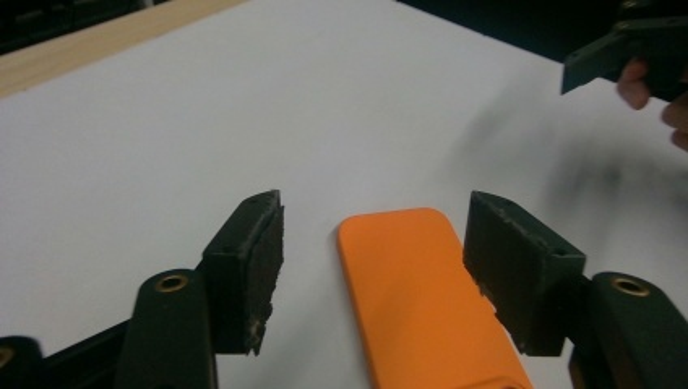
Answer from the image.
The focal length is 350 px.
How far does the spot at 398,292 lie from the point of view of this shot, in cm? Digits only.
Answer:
19.1
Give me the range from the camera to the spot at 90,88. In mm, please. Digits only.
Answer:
281
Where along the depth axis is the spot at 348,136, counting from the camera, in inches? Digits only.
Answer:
11.1
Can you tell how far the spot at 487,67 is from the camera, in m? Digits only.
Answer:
0.382
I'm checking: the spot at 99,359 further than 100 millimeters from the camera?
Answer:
No
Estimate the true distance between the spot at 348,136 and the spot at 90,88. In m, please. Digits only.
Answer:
0.211
